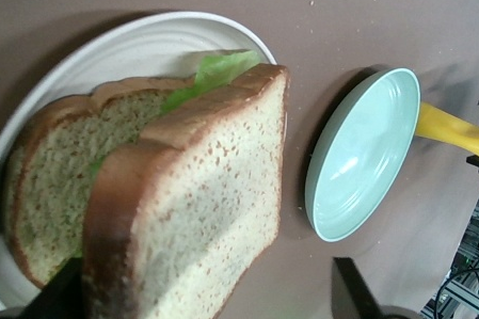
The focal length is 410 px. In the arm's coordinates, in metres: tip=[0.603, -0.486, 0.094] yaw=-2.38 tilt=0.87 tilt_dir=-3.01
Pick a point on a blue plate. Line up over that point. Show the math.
Blue plate: at (365, 140)
Going straight down, the gripper lands at: (203, 257)
Offset right in the image ≈ 0.300 m
Offset up in the image ≈ -0.139 m (as if seen from straight overhead; perspective puts the point's pixel above the landing spot)
Image right, in the arm's axes = (cos(yaw), sin(yaw)) = (cos(-2.38), sin(-2.38)) = (-0.724, -0.690)
Image up, in the arm's axes = (-sin(yaw), cos(yaw)) = (0.690, -0.724)
Move = offset right * image right + offset up * image up = 0.300 * (-0.724, -0.690) + (-0.139) * (0.690, -0.724) = (-0.313, -0.106) m
Target = tip + move = (0.603, -0.486) + (-0.313, -0.106) = (0.290, -0.592) m
Length of the move = sqrt((-0.313)^2 + (-0.106)^2) = 0.330 m
Lined up to begin with (within 0.02 m)? 0.330 >= 0.02, so no
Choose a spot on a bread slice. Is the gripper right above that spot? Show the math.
Bread slice: at (78, 129)
Going straight down, the gripper lands at: (203, 257)
Offset right in the image ≈ -0.011 m
Offset up in the image ≈ 0.034 m
Image right, in the arm's axes = (cos(yaw), sin(yaw)) = (cos(-2.38), sin(-2.38)) = (-0.724, -0.690)
Image up, in the arm's axes = (-sin(yaw), cos(yaw)) = (0.690, -0.724)
Move = offset right * image right + offset up * image up = -0.011 * (-0.724, -0.690) + 0.034 * (0.690, -0.724) = (0.031, -0.017) m
Target = tip + move = (0.603, -0.486) + (0.031, -0.017) = (0.634, -0.503) m
Length of the move = sqrt(0.031^2 + (-0.017)^2) = 0.035 m
Lined up (within 0.02 m)? 0.035 >= 0.02, so no
